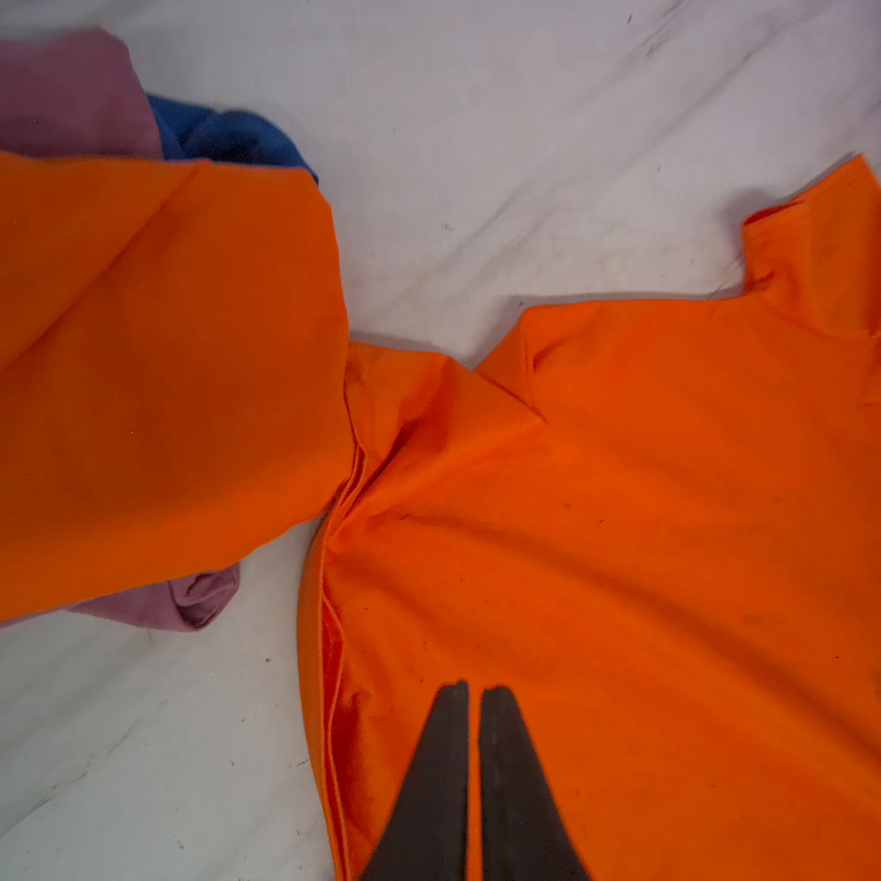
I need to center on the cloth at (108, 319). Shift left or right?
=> Left
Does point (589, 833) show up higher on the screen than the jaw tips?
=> No
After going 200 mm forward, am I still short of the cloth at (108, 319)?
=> No
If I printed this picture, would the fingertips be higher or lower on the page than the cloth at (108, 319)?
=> Lower
